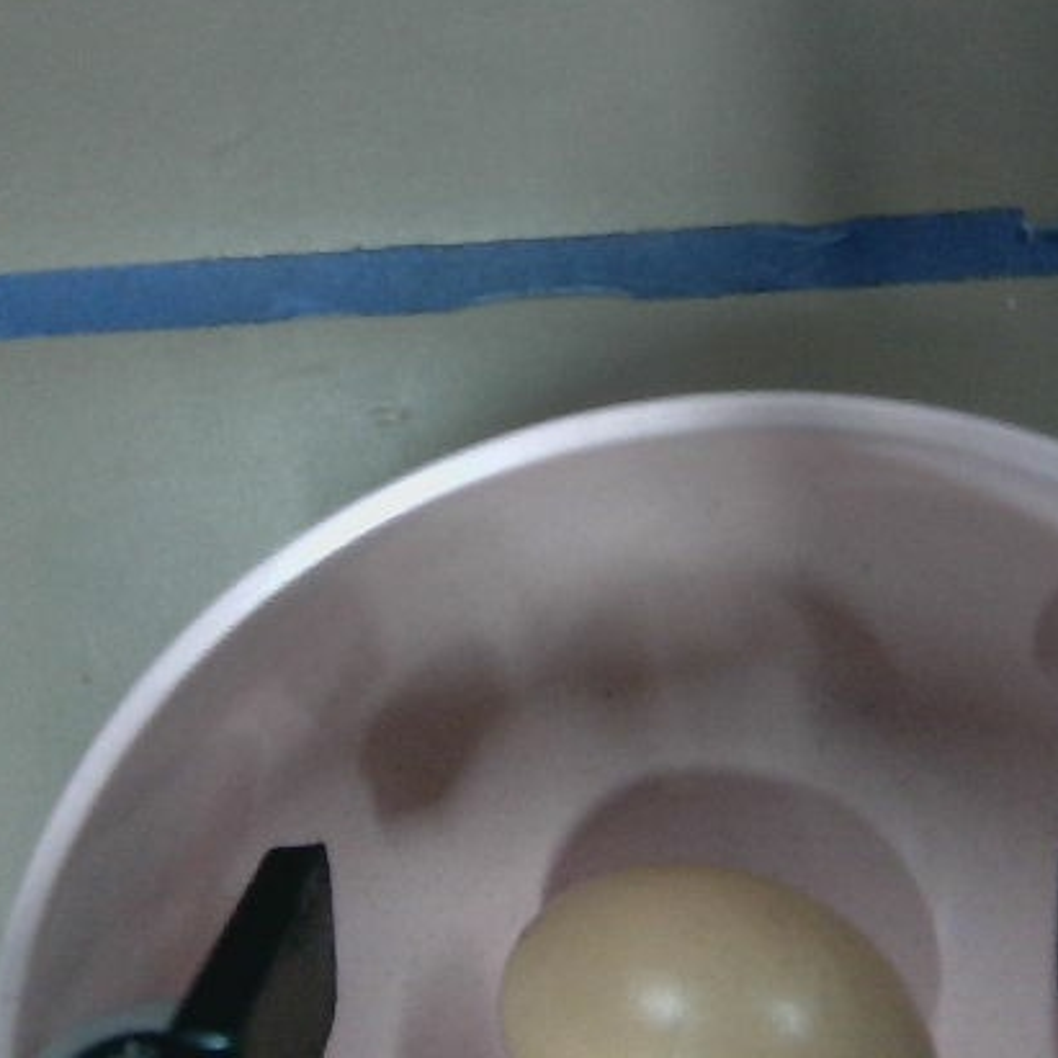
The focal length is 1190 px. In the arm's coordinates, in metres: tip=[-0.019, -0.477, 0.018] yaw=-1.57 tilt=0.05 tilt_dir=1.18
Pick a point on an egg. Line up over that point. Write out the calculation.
Egg: pixel (665, 961)
Spot straight below the gripper: (686, 871)
Error right in the picture ≈ -0.003 m
Error up in the picture ≈ -0.005 m
Picture right, in the arm's axes = (cos(yaw), sin(yaw)) = (cos(-1.57), sin(-1.57)) = (0.001, -1.000)
Picture up, in the arm's axes = (-sin(yaw), cos(yaw)) = (1.000, 0.001)
Move = error right × picture right + error up × picture up = -0.003 × (0.001, -1.000) + (-0.005) × (1.000, 0.001) = (-0.005, 0.003) m
New position = tip + move = (-0.019, -0.477) + (-0.005, 0.003) = (-0.024, -0.474) m
Length of the move = √((-0.005)² + 0.003²) = 0.006 m
Lined up to begin with (within 0.02 m)? 0.006 < 0.02, so yes
